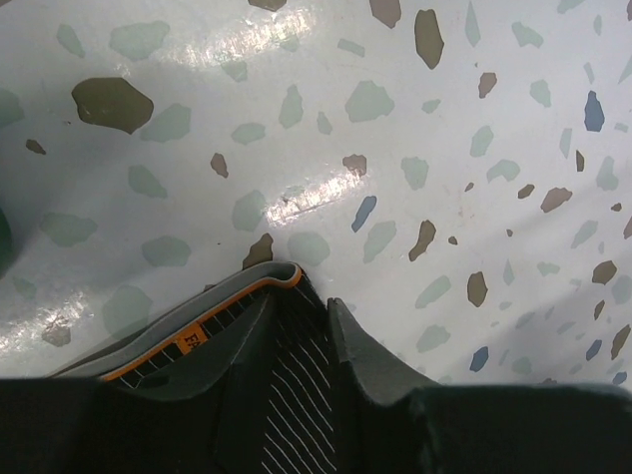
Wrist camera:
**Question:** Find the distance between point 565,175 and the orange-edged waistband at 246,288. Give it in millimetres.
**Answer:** 167

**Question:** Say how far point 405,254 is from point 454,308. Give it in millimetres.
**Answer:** 46

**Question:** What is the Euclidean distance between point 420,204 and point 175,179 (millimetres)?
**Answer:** 99

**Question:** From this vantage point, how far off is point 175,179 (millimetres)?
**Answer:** 130

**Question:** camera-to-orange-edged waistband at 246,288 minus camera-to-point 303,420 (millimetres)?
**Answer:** -28

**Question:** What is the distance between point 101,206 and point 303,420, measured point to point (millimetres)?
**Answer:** 121

